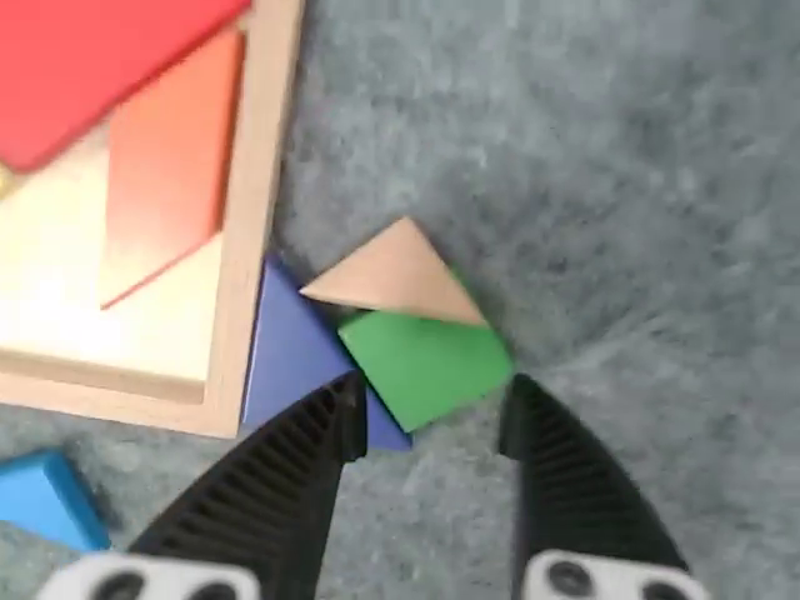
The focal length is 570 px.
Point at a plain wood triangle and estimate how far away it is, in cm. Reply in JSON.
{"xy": [396, 278], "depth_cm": 14.0}
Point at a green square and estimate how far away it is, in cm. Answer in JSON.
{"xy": [425, 364], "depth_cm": 14.9}
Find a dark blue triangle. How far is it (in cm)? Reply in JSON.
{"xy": [290, 355], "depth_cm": 14.8}
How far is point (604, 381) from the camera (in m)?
0.159
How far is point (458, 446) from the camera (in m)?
0.164
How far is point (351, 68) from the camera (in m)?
0.134
